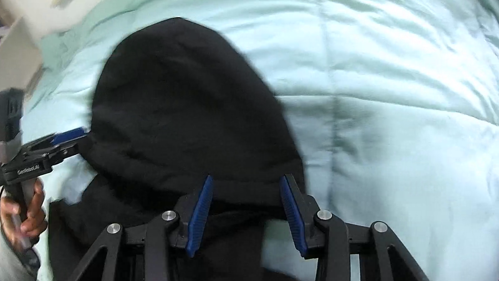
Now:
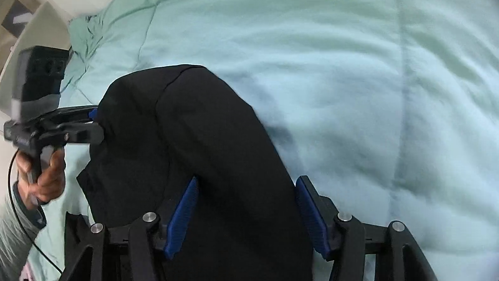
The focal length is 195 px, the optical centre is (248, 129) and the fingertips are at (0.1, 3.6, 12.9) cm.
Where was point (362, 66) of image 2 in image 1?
[290, 17]
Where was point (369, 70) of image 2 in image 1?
[296, 18]
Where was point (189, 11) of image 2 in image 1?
[172, 7]
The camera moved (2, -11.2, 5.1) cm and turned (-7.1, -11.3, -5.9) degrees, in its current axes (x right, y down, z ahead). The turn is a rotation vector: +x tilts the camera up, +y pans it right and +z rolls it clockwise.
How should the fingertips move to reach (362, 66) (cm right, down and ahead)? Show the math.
In image 1: (290, 17)
Lens distortion: too large to triangulate
Depth by eye ≈ 13.3 cm
Right of the camera ≈ 9.3 cm
Down from the camera ≈ -5.1 cm
From the fingertips = (right, down, depth) − fingertips = (9.3, -5.1, 13.3) − (0.1, 3.6, 12.9) = (9.2, -8.7, 0.4) cm
Is that point where the fingertips would close? no
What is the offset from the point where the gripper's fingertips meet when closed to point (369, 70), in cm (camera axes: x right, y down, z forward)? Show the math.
In image 1: (296, 18)
Lens distortion: too large to triangulate
Depth by eye ≈ 12.9 cm
Right of the camera ≈ 9.7 cm
Down from the camera ≈ -4.7 cm
From the fingertips = (right, down, depth) − fingertips = (9.7, -4.7, 12.9) − (0.1, 3.6, 12.9) = (9.6, -8.3, 0.0) cm
Is that point where the fingertips would close? no
